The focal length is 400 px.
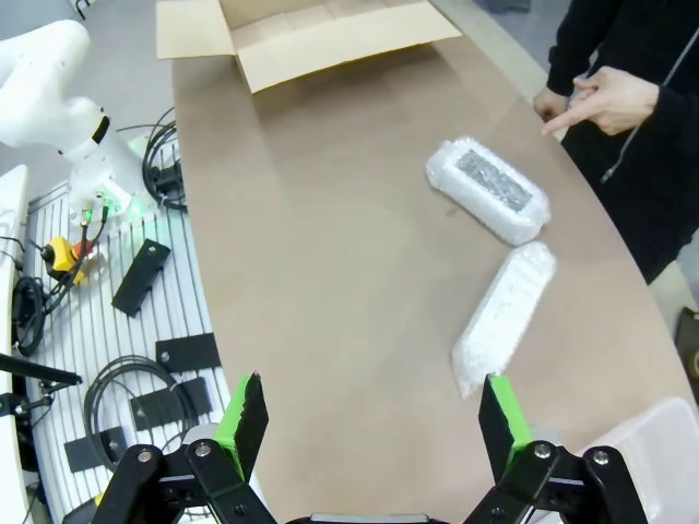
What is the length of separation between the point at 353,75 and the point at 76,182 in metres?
0.58

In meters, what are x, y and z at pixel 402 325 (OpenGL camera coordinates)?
(0.065, -0.067, -0.481)

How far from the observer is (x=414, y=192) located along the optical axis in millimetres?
550

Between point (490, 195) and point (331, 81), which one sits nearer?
point (490, 195)

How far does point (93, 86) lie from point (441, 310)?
2.79m

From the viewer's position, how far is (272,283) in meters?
0.51

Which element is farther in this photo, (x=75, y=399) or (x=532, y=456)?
(x=75, y=399)

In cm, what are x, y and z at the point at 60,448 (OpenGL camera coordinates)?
(-55.5, -34.1, -56.4)

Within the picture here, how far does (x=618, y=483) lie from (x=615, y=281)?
51.8cm

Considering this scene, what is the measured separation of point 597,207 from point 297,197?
45.9 centimetres

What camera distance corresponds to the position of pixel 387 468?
1.370ft

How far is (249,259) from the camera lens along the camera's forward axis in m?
0.53

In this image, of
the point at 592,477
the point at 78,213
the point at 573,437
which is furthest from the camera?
the point at 78,213

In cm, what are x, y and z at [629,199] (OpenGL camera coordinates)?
(46.7, 12.0, -53.7)

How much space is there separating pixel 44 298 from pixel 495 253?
2.726 feet

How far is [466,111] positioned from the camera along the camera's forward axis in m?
0.60

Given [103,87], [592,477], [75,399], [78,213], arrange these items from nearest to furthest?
[592,477]
[75,399]
[78,213]
[103,87]

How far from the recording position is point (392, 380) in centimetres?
45.6

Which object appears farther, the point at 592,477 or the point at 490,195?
the point at 490,195

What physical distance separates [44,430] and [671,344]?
1.11 m

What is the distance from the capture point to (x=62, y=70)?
1.491ft

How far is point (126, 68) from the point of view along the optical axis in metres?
2.13

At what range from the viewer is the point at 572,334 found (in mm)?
458
